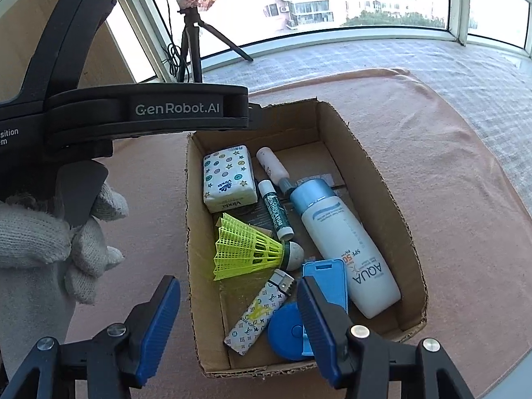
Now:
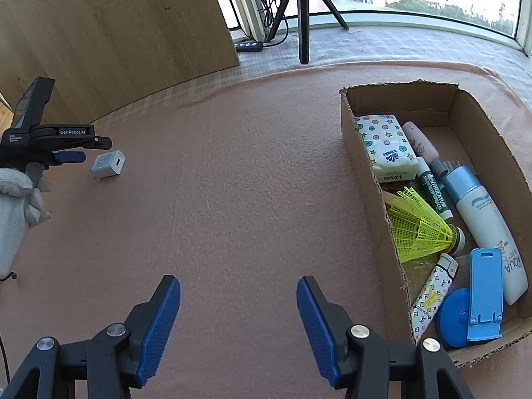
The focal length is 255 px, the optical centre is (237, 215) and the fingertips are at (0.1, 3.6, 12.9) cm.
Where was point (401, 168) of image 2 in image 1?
[234, 195]
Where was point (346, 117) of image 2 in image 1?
[189, 159]
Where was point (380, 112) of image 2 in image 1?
[232, 145]
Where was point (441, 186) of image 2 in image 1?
[287, 204]
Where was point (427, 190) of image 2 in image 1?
[267, 210]
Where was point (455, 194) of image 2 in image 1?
[299, 209]
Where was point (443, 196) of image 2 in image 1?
[285, 213]
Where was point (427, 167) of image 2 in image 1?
[272, 188]
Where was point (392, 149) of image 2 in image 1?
[227, 180]
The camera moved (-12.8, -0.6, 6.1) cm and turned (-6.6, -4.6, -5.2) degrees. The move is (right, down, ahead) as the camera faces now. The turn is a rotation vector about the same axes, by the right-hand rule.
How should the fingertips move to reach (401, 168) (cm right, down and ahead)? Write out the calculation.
Same point in image 1: (234, 195)
Lens distortion: too large to triangulate
Depth by eye ≈ 19.3 cm
Right of the camera ≈ 14.8 cm
Down from the camera ≈ -4.3 cm
Offset = (right, down, depth) - fingertips = (14.8, -4.3, 19.3) - (0.1, 3.6, 12.9) = (14.7, -7.9, 6.4) cm
Would closing now pinch that exact spot? no
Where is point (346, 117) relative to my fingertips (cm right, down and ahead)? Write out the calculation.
Same point in image 1: (189, 159)
Lens distortion: too large to triangulate
Depth by eye ≈ 21.7 cm
Right of the camera ≈ 10.5 cm
Down from the camera ≈ -9.5 cm
Offset = (right, down, depth) - fingertips = (10.5, -9.5, 21.7) - (0.1, 3.6, 12.9) = (10.4, -13.1, 8.8) cm
Would closing now pinch that exact spot? no
